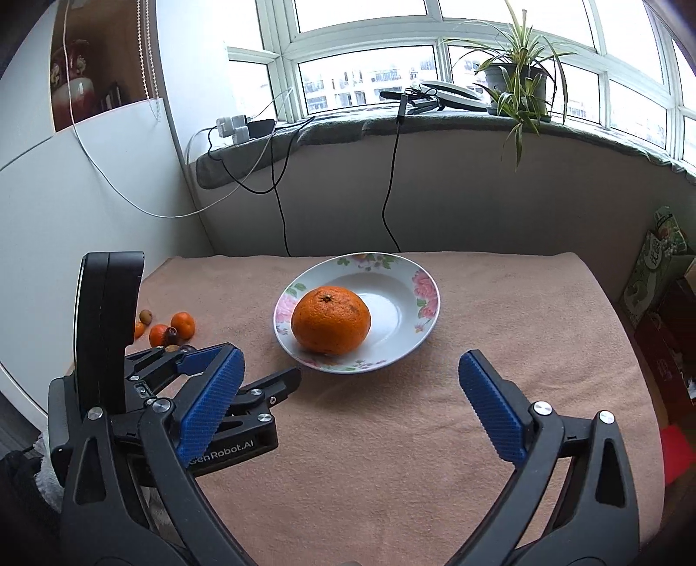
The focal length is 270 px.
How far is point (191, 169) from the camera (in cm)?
54.5
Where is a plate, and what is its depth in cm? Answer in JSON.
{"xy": [408, 305], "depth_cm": 28.5}
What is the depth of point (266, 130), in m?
0.525
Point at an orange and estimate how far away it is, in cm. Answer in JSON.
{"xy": [332, 319], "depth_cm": 22.3}
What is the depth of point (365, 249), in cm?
55.7
